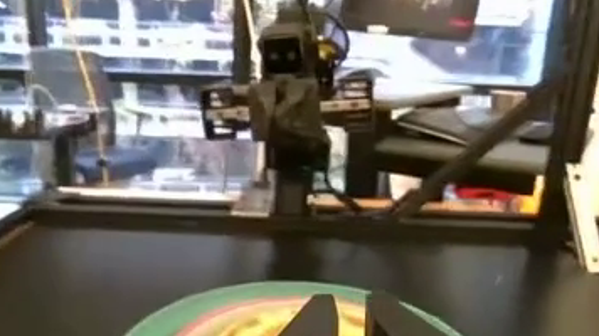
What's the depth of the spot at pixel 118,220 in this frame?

0.734 m.

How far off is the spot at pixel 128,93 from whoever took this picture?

3.212 m.

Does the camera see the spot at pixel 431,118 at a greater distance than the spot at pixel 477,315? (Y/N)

Y.

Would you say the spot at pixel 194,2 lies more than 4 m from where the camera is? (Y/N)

N.

